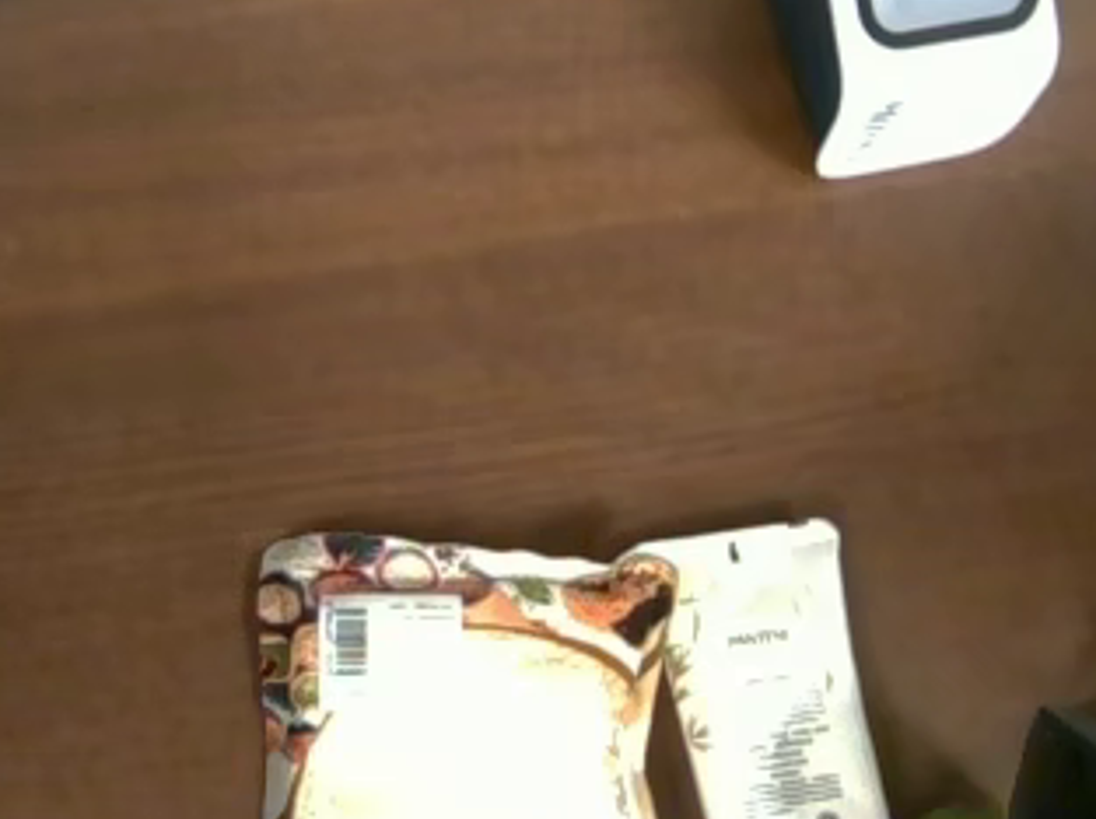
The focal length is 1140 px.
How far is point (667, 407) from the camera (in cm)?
44.6
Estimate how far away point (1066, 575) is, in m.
0.44
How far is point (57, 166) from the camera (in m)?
0.46
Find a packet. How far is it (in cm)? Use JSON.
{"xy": [460, 659], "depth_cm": 39.3}
